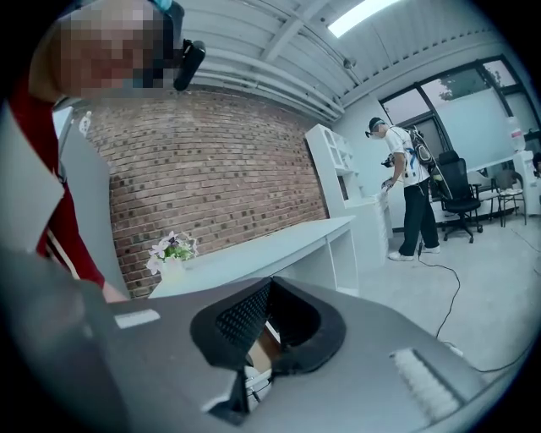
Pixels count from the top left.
1. please estimate depth for the spot at pixel (363, 161)
Options: 2.912 m | 1.935 m
1.935 m
2. Not the pixel distance, the real one: how far is the spot at pixel (249, 247) from the spot at pixel (286, 157)?
Options: 1.105 m | 1.608 m | 2.339 m | 0.760 m
1.105 m
3. Say the depth of the spot at pixel (363, 167).
Options: 1.963 m | 3.313 m
1.963 m
